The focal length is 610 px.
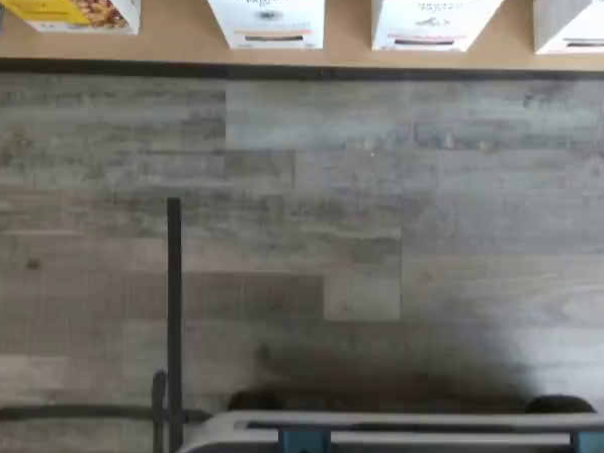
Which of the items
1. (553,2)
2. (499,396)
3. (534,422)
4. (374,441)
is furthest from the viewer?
(499,396)

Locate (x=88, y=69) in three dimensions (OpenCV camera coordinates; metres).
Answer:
(-0.294, -0.216, 0.850)

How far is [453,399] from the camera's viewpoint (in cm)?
82.5

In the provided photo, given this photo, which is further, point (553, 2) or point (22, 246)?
point (22, 246)

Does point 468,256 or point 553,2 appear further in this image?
point 468,256

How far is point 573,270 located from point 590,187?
0.378ft

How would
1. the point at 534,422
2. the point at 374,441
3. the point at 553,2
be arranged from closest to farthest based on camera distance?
the point at 374,441, the point at 534,422, the point at 553,2

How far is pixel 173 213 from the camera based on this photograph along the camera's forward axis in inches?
33.56

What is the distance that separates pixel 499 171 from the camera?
32.97 inches

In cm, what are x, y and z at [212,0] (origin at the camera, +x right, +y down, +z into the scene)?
(-9.1, -23.1, 63.1)

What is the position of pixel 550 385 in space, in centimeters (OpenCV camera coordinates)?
(33.5, 21.4, 82.2)

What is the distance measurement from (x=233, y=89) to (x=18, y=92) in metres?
0.302

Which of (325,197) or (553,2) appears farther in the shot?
(325,197)

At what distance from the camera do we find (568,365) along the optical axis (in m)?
0.822

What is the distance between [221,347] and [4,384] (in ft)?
0.999

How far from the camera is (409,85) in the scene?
2.784 feet

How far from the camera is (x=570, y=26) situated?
0.670m

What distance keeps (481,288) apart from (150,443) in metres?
0.499

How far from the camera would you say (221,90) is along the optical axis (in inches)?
33.83

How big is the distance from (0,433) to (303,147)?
0.576 meters

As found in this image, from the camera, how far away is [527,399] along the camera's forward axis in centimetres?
82.1

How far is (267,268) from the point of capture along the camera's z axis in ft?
2.769

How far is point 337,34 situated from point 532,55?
0.248 metres
